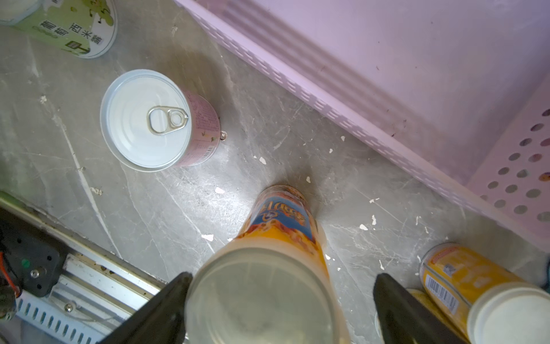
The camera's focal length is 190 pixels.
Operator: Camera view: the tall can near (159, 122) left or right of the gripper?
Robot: Left.
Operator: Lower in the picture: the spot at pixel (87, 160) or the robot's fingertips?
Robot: The robot's fingertips.
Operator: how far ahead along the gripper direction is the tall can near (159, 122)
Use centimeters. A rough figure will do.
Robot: 10 cm.
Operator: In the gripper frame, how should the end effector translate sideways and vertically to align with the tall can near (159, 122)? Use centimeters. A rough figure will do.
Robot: 10 cm to the left; 5 cm up.
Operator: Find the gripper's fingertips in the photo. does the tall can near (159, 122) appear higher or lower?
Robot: Higher.
